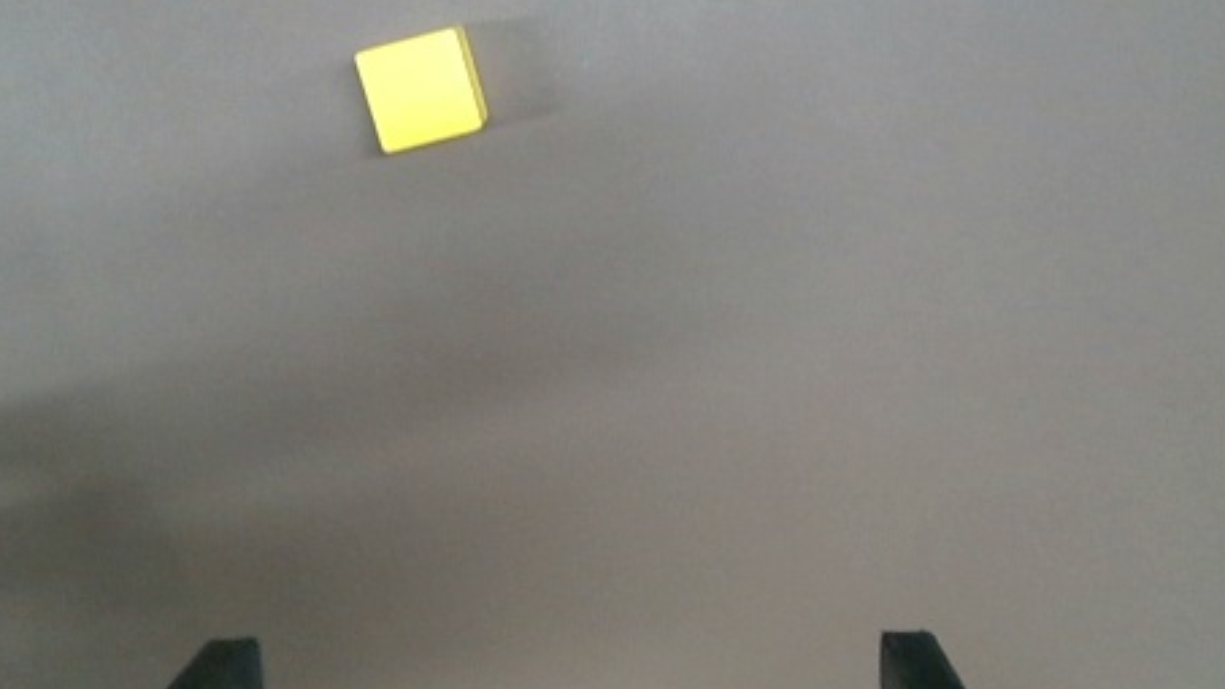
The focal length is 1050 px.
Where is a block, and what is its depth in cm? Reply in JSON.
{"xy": [423, 79], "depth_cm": 51.0}
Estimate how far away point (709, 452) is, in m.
0.611
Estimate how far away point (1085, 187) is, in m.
0.584
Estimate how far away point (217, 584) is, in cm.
61.3
